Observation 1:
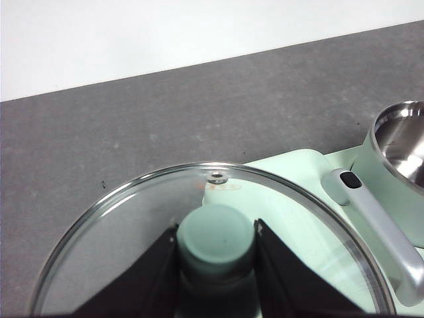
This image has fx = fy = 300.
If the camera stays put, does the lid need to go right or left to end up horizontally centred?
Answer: Right.
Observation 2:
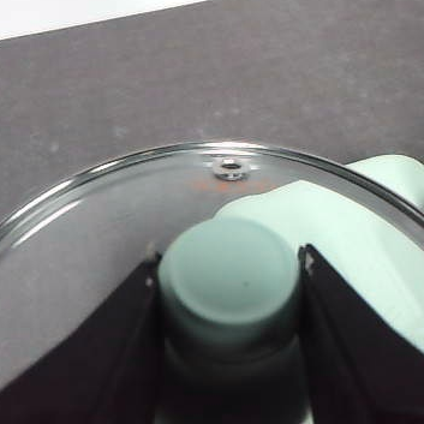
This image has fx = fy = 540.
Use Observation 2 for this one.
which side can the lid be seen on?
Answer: Left.
